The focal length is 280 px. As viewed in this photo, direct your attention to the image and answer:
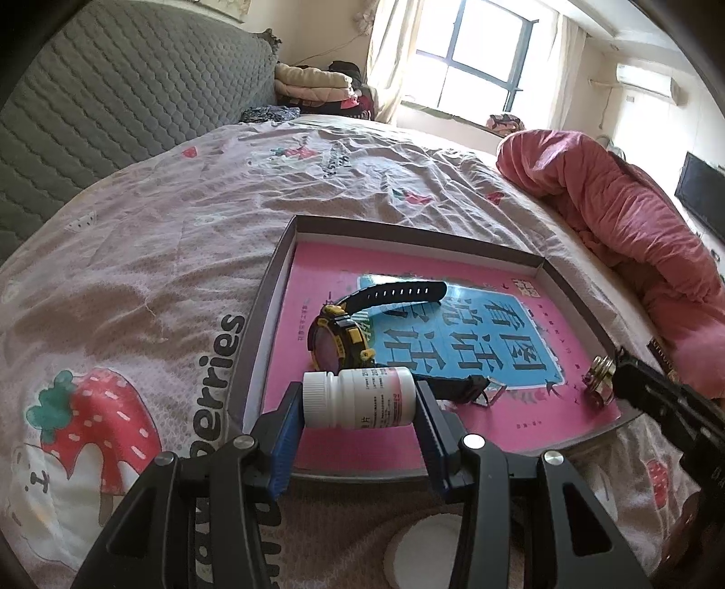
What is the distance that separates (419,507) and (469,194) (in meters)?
0.570

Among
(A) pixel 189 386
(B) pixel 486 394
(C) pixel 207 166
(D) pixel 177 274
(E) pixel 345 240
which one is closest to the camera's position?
(A) pixel 189 386

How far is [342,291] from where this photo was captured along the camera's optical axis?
219 millimetres

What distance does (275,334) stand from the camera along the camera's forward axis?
6.93 inches

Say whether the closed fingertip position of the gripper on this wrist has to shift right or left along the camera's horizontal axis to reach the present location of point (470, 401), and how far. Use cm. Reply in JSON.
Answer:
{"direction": "right", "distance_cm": 6.8}

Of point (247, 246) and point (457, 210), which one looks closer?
point (247, 246)

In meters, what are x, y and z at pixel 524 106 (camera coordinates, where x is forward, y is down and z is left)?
(2.186, -2.552, -1.992)

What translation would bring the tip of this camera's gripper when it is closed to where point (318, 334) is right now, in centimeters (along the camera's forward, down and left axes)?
(1.4, -2.6, 2.2)

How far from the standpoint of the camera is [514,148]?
76.4cm

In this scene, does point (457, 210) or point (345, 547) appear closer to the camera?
point (345, 547)

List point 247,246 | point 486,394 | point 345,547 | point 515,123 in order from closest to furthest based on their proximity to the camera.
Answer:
point 345,547, point 486,394, point 247,246, point 515,123

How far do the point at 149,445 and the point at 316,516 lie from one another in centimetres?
9.2

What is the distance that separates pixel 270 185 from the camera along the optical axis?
0.361 meters

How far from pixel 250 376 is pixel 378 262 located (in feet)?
0.545

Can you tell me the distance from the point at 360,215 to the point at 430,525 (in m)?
0.327

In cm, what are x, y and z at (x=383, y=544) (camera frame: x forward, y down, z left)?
(9.8, 10.6, -1.1)

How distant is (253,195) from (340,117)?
4.670 feet

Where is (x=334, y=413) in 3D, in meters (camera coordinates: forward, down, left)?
(0.106, 0.038, 0.010)

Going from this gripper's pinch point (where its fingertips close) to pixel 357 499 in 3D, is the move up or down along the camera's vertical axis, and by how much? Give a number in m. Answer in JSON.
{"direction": "down", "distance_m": 0.053}

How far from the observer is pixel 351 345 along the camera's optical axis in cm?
13.0

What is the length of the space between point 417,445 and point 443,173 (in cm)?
65.7

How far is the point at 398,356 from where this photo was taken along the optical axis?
0.179 m

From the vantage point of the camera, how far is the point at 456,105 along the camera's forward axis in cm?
248.8

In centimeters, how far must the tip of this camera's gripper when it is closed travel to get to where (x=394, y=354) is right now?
5.5

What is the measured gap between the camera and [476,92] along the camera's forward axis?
2346 mm

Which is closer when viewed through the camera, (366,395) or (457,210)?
(366,395)

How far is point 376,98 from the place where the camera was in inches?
71.92
